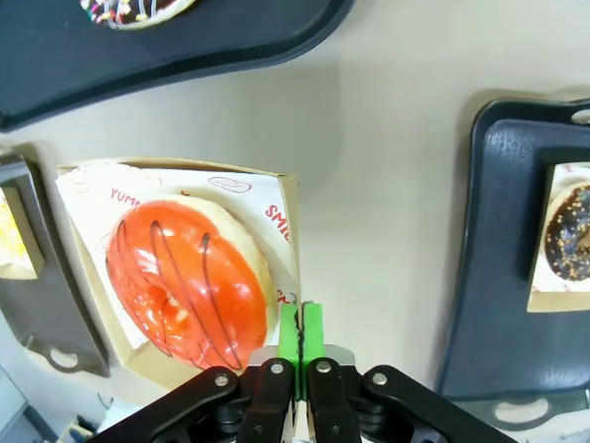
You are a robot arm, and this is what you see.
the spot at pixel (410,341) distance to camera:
37 cm
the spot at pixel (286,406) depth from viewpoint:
8 cm
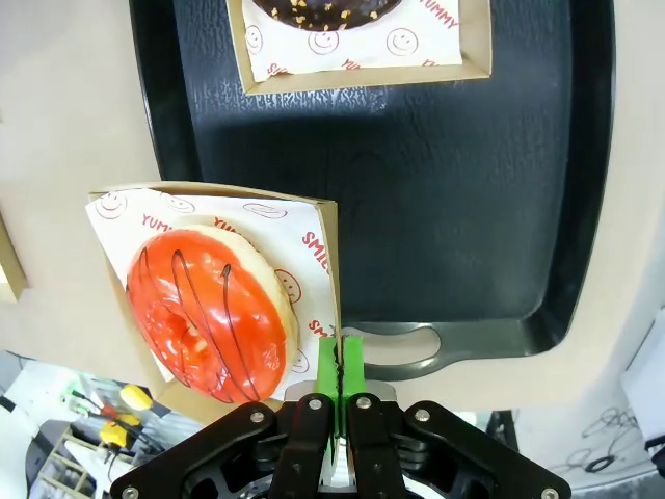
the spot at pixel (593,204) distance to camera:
20 cm
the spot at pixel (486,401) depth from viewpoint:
33 cm
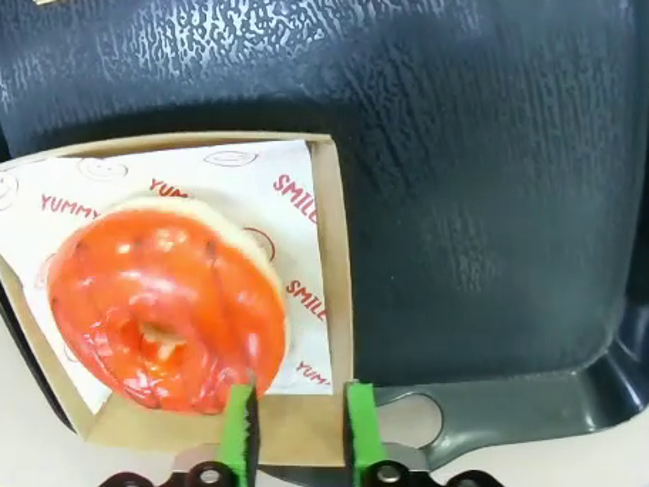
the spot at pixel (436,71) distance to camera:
16 cm
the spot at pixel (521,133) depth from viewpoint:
17 cm
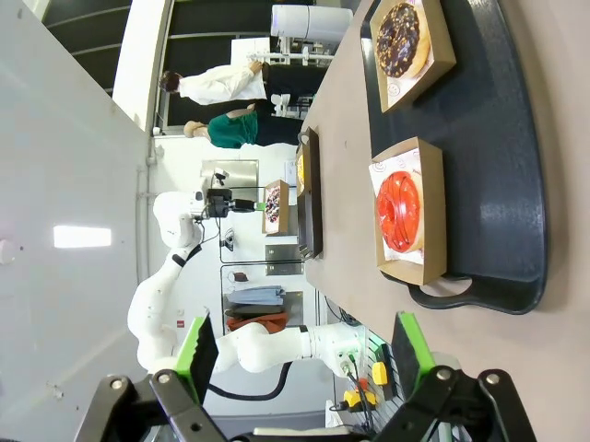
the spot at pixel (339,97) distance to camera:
69 cm
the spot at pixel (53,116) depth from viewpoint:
195 cm
